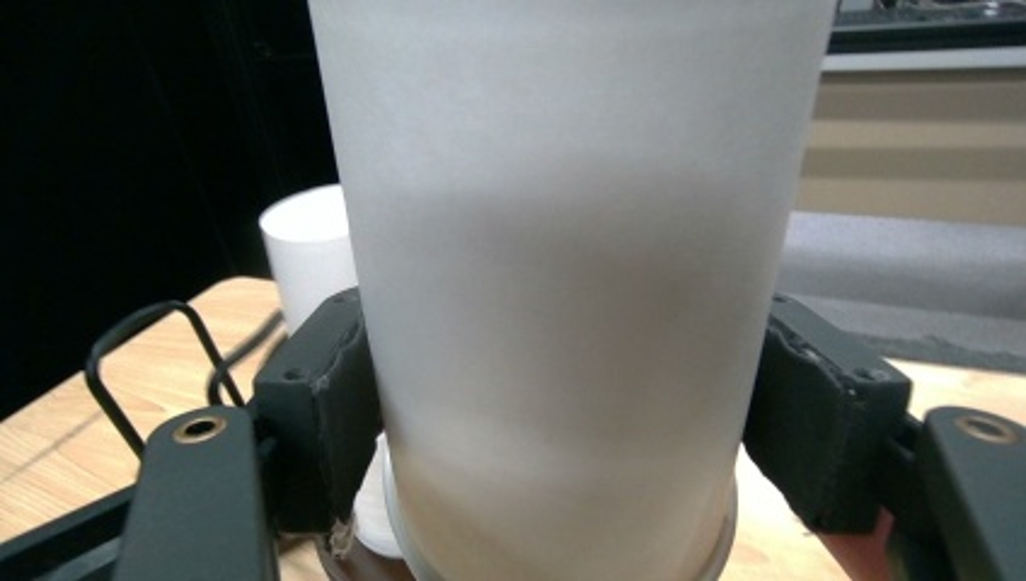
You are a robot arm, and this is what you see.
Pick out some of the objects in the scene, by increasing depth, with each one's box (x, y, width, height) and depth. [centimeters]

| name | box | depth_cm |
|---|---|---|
| black cable | [206, 310, 77, 97] | 24.9 |
| black cable | [85, 300, 157, 158] | 29.6 |

